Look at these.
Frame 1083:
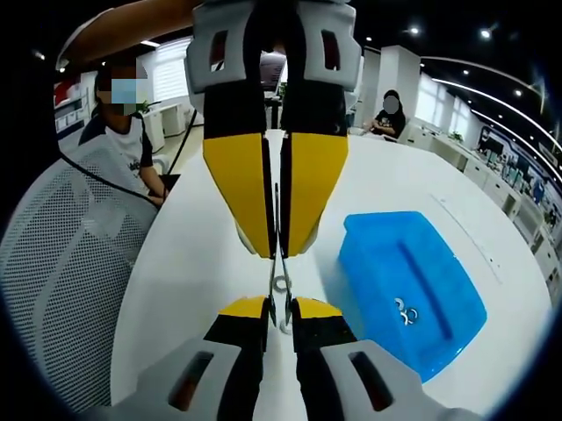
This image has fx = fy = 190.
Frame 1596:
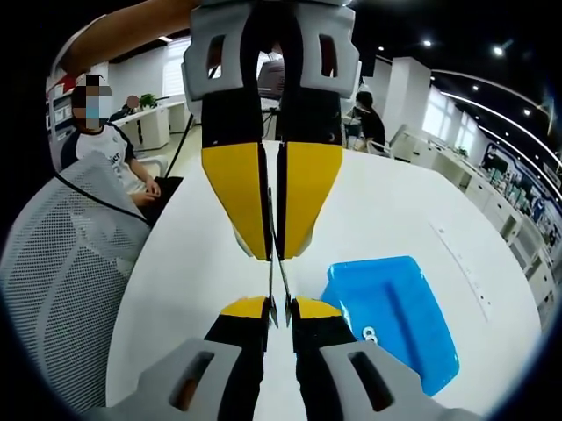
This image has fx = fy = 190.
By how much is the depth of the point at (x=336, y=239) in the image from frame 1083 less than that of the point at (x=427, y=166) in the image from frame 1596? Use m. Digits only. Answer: 2.093
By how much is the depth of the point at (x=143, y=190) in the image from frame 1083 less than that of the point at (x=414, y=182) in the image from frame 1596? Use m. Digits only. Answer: 0.311
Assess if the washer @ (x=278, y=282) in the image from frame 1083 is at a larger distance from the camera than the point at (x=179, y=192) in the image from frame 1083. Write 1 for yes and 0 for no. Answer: 0
